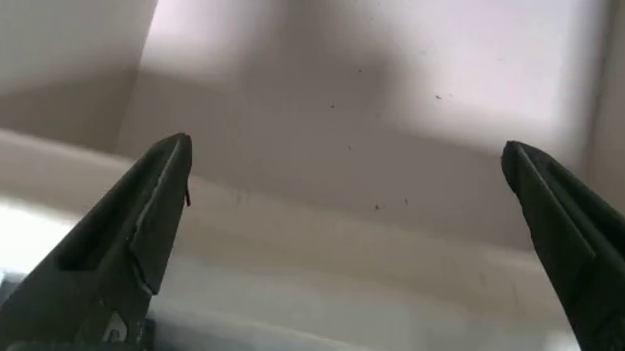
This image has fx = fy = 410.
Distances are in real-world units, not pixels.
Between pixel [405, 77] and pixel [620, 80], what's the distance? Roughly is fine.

134mm

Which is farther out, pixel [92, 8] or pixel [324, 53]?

pixel [324, 53]

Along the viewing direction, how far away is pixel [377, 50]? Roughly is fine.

278mm

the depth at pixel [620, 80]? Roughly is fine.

252mm

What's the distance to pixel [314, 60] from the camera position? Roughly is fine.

281mm

